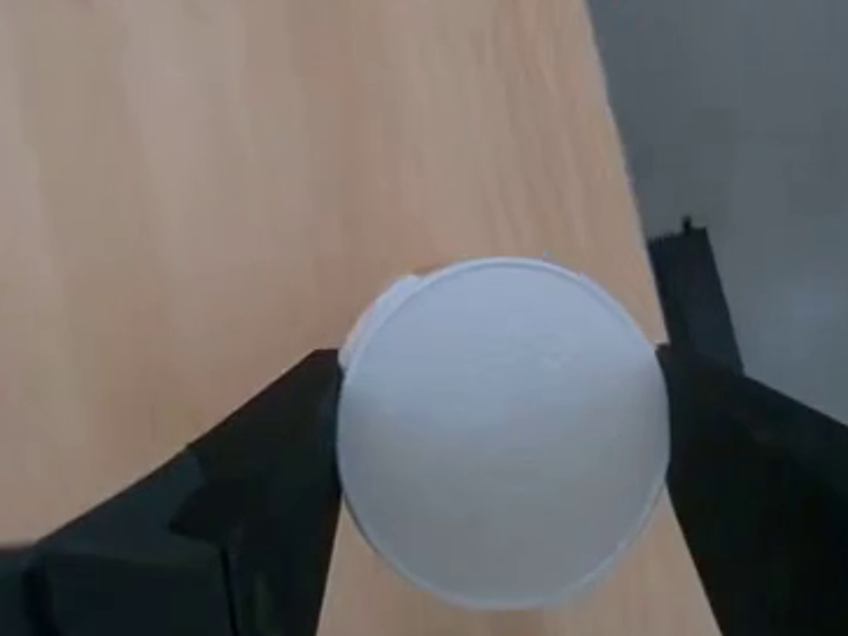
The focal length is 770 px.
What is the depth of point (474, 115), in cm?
18.0
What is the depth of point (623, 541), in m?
0.098
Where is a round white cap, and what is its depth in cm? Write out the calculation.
Location: (506, 401)
Endpoints: (503, 259), (503, 606)
Size in pixels = 606 − 259 = 347 px
Real size ≈ 4.4 cm
Distance from the camera = focal length × real size ÷ size in pixels = 770 × 4.4 ÷ 347 = 9.8 cm
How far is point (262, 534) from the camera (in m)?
0.068
